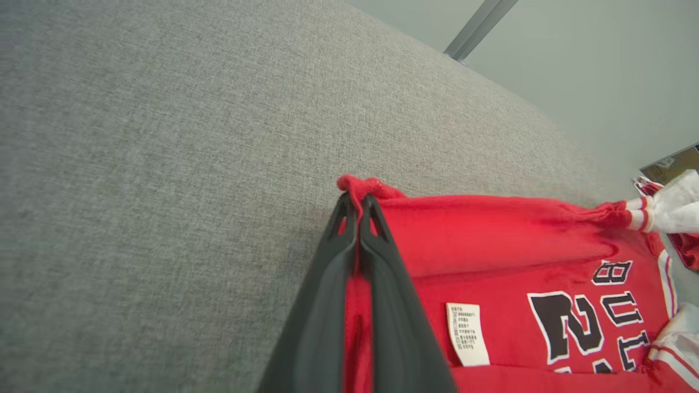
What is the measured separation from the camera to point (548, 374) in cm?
14.9

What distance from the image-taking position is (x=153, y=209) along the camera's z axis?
4.31 inches

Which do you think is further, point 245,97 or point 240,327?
point 245,97

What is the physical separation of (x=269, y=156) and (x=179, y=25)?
10.4 centimetres

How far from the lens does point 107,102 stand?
0.397ft

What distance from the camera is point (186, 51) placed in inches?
5.97

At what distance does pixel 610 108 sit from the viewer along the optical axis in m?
0.722

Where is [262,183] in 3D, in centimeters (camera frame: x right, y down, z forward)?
(-4.3, -0.2, 13.4)

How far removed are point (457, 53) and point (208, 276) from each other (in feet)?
2.312

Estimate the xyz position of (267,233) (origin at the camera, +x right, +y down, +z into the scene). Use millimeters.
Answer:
(-38, 21, 124)

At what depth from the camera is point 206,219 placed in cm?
11.6

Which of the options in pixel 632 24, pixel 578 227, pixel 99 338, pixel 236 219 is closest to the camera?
pixel 99 338

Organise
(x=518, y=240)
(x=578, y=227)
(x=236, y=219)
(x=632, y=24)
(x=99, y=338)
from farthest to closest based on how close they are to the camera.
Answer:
(x=632, y=24), (x=578, y=227), (x=518, y=240), (x=236, y=219), (x=99, y=338)

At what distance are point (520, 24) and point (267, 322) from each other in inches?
29.05

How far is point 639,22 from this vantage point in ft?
1.756

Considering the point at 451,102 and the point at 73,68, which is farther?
the point at 451,102

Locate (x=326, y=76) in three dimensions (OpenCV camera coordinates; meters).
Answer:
(-0.016, -0.079, 0.190)

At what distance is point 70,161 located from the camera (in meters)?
0.105

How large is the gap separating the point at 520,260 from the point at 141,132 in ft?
0.771

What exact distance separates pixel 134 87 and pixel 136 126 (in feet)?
0.080

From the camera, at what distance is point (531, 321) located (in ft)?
0.540

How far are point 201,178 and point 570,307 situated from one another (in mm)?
254

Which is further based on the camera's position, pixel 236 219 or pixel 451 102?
pixel 451 102
